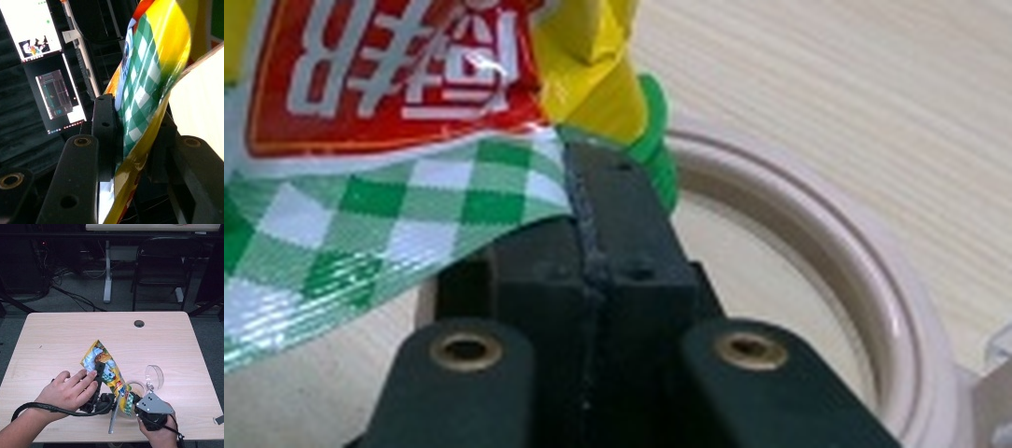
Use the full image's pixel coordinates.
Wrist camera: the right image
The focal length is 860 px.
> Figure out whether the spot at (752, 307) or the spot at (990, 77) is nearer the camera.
The spot at (752, 307)
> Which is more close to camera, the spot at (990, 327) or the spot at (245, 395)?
The spot at (245, 395)
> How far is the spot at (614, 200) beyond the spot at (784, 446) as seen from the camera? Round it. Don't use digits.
Three centimetres
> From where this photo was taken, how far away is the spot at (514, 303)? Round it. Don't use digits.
Eight centimetres
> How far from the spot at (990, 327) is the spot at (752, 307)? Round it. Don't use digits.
Eight centimetres
